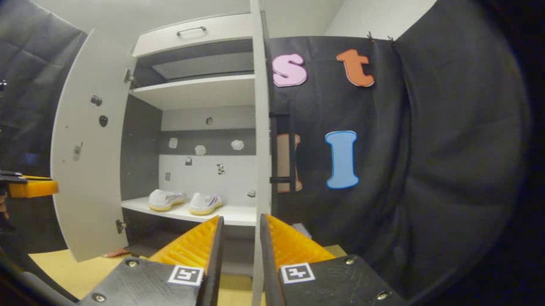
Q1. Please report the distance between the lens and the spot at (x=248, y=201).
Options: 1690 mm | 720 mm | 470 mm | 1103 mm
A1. 720 mm

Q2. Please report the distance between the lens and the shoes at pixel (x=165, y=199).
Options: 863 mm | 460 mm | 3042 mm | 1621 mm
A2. 460 mm

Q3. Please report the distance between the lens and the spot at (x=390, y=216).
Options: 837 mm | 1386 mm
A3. 837 mm

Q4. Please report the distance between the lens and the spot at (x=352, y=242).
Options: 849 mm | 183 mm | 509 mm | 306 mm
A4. 849 mm

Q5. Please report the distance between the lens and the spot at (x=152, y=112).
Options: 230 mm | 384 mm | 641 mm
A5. 641 mm

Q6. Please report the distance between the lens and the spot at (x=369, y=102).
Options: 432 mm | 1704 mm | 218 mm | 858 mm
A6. 858 mm

